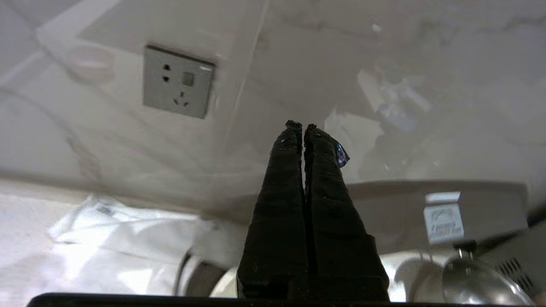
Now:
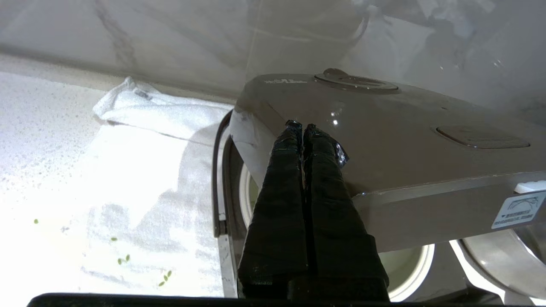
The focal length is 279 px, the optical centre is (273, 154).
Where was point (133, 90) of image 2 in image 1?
[95, 206]
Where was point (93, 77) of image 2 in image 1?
[53, 191]
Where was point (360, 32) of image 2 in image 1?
hidden
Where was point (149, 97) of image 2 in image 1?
[111, 212]
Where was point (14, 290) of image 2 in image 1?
out of view
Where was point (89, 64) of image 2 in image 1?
[51, 179]
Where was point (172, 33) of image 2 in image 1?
[140, 155]
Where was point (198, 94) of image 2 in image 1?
[162, 205]
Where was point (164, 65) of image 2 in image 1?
[130, 180]
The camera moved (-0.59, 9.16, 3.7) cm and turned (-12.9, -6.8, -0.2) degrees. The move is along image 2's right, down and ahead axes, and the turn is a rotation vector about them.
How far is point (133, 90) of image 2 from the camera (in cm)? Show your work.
Match in image 1: (95, 206)
Lens distortion: small
With the camera's turn undone = (95, 206) rotated by (12.9, 6.8, 0.2) degrees = (141, 141)
Parallax in y = 141 - 90 = 51 px
Pixels from centre = 141 - 154 = -13 px
Depth = (focal length × move down - pixels from centre × move ahead) / parallax = (279 × 9.16 - (-13) × 3.7) / 51 = (2555.64 - (-48.1)) / 51 = 2603.74 / 51 = 51.1 cm
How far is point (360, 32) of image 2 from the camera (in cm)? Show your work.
Match in image 1: hidden, so can't triangulate
Depth by eye ≈ 44.9 cm
